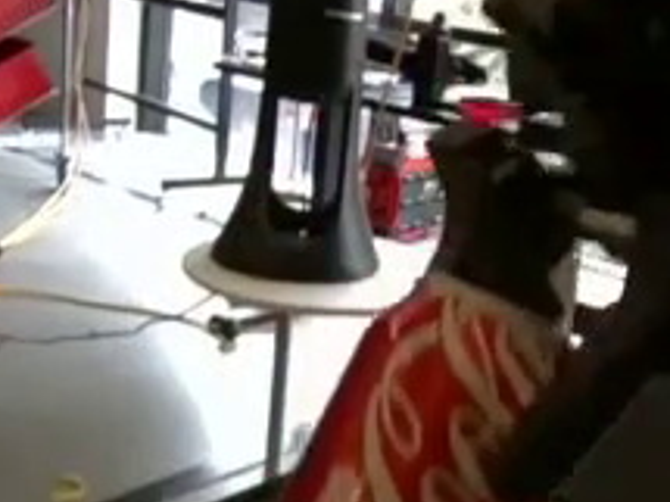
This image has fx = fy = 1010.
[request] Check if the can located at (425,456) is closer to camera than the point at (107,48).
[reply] yes
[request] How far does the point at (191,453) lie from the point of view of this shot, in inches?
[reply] 92.6 inches
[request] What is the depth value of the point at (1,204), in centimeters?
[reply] 414.8 centimeters
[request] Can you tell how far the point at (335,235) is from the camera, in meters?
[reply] 1.538 meters
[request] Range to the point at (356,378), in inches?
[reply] 9.8 inches
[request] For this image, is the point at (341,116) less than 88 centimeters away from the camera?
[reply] no
